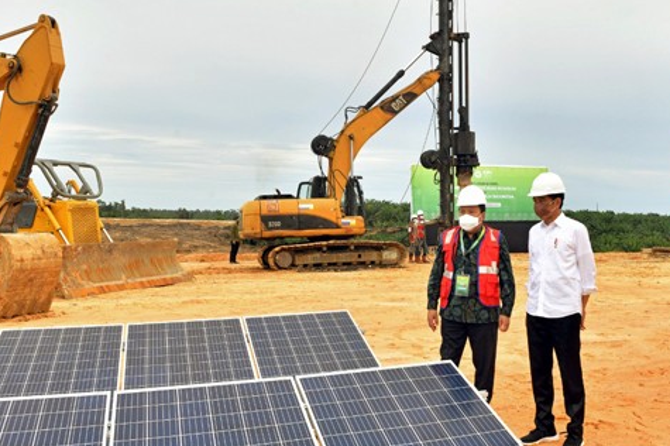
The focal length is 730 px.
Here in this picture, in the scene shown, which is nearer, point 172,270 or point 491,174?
point 172,270

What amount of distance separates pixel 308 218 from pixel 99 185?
239 inches

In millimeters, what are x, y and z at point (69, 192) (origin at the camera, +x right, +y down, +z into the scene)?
(-6441, -756, 18513)

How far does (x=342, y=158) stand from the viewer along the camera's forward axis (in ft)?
79.7

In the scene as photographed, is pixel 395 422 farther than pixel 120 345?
No

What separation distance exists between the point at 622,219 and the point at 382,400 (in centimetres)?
4733

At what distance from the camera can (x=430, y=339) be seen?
10694 millimetres

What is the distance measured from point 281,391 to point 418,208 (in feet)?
85.7

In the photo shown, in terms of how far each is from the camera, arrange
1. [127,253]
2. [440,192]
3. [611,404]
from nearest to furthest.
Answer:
[611,404] → [127,253] → [440,192]

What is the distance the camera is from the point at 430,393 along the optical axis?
461 cm

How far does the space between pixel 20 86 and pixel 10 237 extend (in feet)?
16.4

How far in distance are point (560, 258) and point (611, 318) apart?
304 inches

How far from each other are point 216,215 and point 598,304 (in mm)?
47709

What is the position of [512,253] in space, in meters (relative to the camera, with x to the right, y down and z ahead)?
(7.63, 1.31, 31.13)

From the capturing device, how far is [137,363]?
6542 mm

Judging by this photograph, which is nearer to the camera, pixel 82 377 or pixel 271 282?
pixel 82 377

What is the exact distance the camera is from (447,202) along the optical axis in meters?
25.6

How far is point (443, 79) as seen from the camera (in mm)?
25236

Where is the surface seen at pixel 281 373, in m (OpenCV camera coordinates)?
(-0.44, 1.26, 6.30)

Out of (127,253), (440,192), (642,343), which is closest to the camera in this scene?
(642,343)

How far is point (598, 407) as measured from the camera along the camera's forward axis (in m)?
7.46

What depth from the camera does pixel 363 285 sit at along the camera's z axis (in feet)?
59.5

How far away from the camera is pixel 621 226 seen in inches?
1790
